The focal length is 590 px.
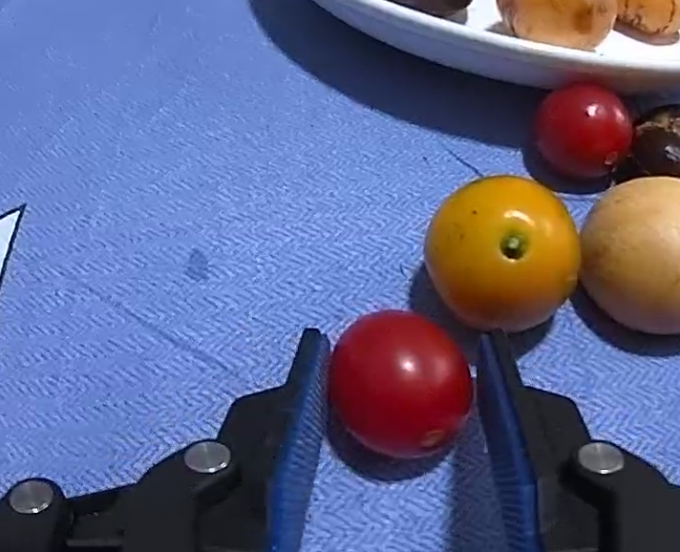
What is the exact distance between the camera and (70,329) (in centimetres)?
14.7

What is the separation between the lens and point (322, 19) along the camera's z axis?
0.225m

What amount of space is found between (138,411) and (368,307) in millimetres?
63

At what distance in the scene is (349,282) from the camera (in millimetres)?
153

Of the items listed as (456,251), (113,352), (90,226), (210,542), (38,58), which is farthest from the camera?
(38,58)

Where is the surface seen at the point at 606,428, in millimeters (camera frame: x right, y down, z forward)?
(62, 38, 127)

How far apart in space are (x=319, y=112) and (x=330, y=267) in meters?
0.063

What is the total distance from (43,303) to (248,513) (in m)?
0.107

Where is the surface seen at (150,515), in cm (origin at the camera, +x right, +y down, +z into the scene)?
(-2.5, 3.2, 7.1)

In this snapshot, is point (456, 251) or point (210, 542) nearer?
point (210, 542)

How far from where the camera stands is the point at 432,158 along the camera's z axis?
17.7cm

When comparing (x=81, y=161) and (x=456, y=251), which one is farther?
(x=81, y=161)

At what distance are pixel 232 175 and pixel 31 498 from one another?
0.403 feet

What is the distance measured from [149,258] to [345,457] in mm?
78

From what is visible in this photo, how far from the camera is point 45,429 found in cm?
13.2

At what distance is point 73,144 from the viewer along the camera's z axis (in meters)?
0.188

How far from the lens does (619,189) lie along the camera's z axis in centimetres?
13.9

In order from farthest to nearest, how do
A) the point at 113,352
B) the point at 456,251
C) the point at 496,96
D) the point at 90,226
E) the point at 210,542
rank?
the point at 496,96 → the point at 90,226 → the point at 113,352 → the point at 456,251 → the point at 210,542

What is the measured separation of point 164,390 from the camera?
0.138 m

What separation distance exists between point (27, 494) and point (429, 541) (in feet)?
0.263

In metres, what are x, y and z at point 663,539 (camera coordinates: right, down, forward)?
(0.039, 0.034, 0.060)

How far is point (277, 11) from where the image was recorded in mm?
230

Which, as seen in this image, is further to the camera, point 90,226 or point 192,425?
point 90,226
